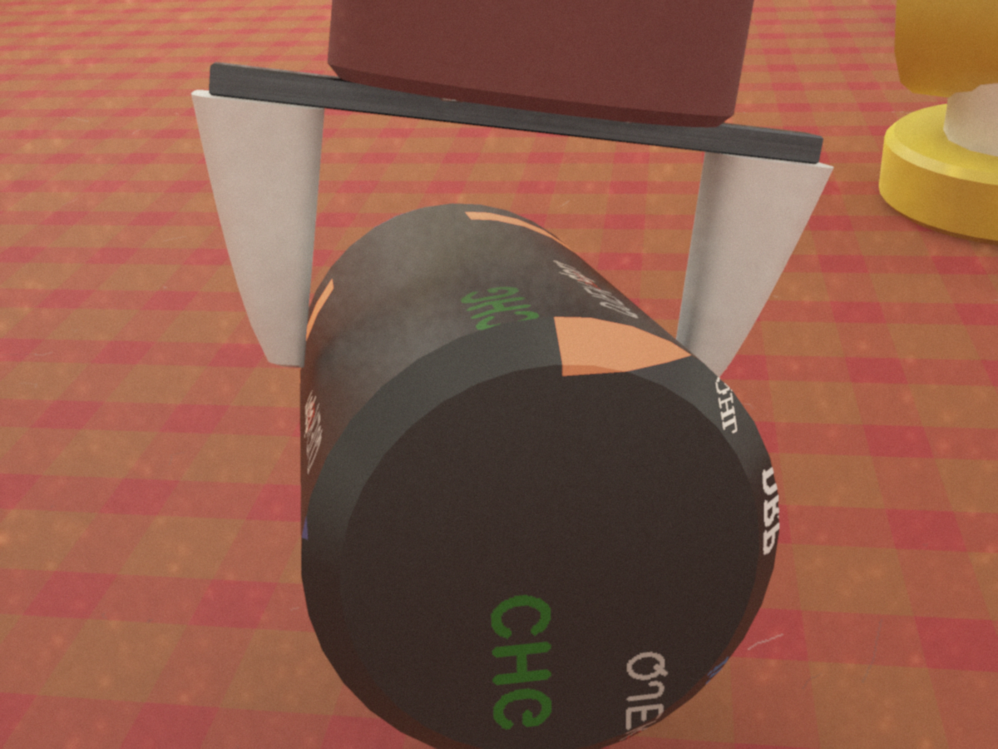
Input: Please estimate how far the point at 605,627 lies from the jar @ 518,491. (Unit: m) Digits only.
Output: 0.03
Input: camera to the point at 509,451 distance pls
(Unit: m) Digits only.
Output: 0.18
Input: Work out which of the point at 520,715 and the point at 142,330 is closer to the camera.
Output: point at 520,715
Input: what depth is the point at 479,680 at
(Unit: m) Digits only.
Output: 0.19
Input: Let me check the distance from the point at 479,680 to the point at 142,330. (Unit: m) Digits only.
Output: 0.36
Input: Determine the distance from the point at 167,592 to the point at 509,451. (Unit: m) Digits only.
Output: 0.21
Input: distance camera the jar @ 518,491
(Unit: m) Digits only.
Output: 0.18
